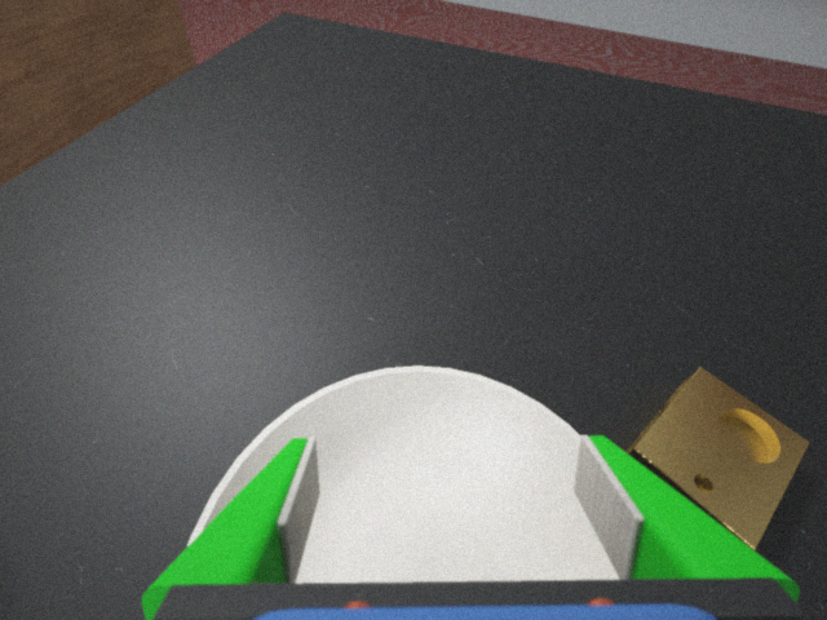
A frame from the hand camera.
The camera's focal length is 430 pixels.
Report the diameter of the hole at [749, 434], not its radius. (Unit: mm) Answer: 30 millimeters.
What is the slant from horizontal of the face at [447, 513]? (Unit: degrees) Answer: 0°.
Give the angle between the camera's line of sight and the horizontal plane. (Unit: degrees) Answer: 50°.
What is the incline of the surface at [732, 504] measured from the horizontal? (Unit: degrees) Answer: 0°.
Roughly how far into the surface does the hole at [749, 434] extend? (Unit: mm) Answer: 9 millimeters.
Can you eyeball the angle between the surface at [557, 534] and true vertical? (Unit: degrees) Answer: 53°.
